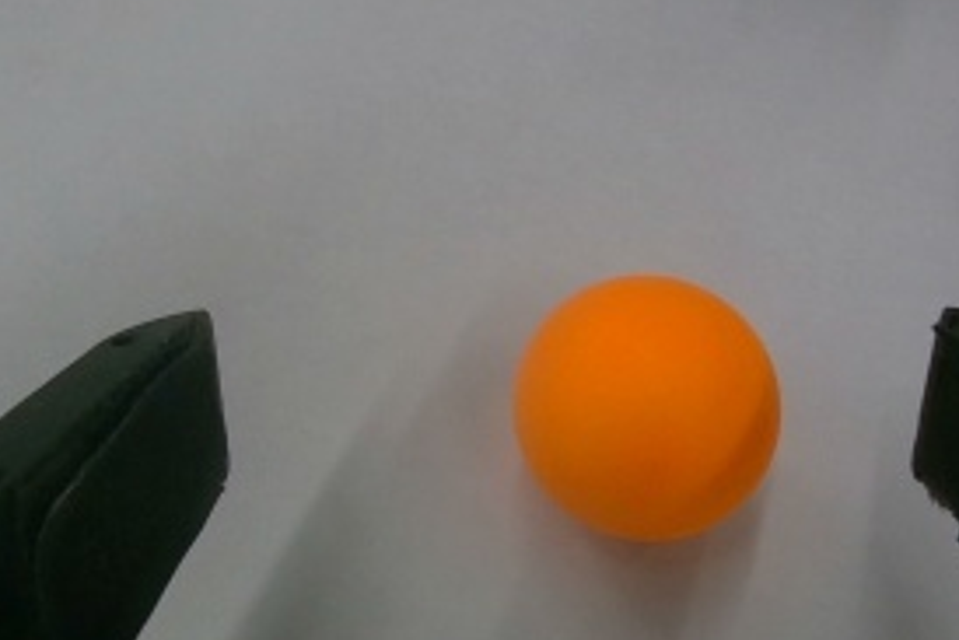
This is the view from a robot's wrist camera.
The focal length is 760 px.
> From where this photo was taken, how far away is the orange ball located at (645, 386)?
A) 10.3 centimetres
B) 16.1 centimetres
A)
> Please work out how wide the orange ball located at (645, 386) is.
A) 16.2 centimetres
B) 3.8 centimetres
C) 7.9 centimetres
B)
